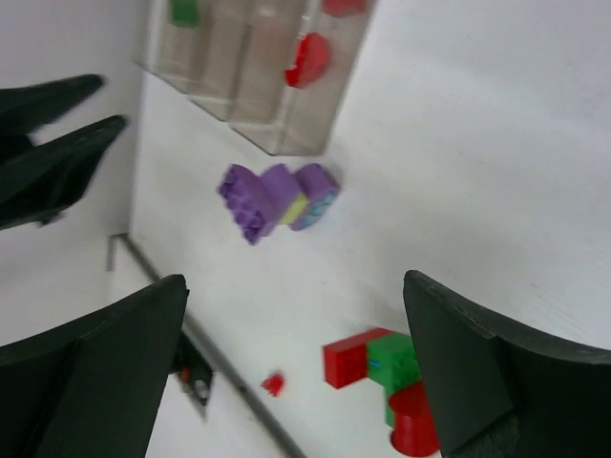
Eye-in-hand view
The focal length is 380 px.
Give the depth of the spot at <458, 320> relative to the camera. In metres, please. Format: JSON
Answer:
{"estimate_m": 0.094}
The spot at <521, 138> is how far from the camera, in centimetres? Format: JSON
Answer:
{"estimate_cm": 24.4}
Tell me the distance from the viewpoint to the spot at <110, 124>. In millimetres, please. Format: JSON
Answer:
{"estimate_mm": 230}
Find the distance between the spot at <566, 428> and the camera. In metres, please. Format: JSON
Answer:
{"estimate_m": 0.059}
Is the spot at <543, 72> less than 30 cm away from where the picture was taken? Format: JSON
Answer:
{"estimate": true}
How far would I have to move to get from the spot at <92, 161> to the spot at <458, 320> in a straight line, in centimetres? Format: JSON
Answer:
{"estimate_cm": 25.4}
